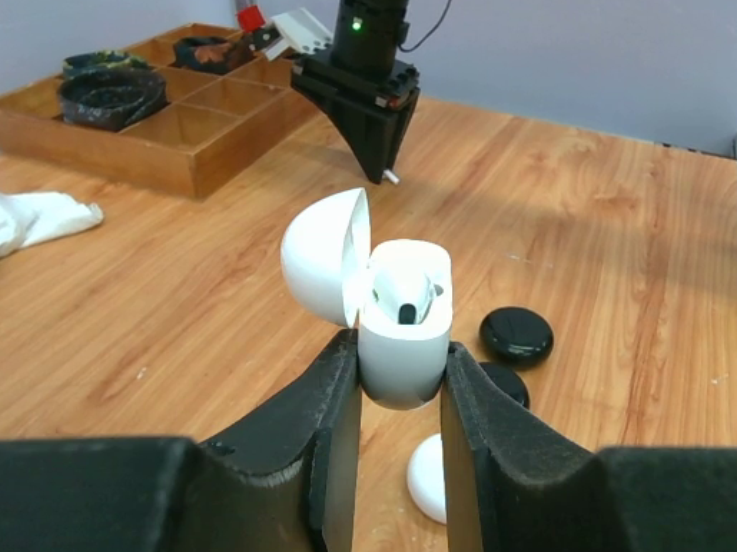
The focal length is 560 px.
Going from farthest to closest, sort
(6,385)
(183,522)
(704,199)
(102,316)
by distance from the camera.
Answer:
(704,199)
(102,316)
(6,385)
(183,522)

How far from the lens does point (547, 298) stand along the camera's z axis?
1.359 feet

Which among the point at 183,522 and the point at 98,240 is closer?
the point at 183,522

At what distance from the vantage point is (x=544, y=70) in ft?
2.403

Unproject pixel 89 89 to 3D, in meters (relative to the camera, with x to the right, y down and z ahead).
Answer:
(-0.272, -0.182, 0.560)

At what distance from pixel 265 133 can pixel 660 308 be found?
407 millimetres

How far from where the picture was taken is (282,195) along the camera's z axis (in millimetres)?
533

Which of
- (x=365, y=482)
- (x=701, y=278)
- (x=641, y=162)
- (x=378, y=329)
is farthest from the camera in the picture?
(x=641, y=162)

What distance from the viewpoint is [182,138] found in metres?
0.588

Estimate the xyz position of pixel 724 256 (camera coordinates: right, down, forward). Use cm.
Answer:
(30.3, -1.7, 45.3)

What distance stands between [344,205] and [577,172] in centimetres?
50.2

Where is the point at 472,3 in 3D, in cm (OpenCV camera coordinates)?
(13.8, -36.0, 72.8)

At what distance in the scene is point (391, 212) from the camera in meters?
0.508

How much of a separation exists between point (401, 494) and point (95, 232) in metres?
0.348

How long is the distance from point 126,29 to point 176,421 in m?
0.598

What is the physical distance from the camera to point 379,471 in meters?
0.302

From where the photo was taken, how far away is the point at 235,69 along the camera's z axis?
2.161ft

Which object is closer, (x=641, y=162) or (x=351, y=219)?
(x=351, y=219)

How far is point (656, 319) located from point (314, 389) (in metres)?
0.365

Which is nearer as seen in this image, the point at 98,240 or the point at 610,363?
the point at 610,363

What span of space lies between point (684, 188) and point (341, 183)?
347 mm

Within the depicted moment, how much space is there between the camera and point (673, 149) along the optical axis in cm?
61.5

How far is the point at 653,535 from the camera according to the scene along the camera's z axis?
1.16 inches
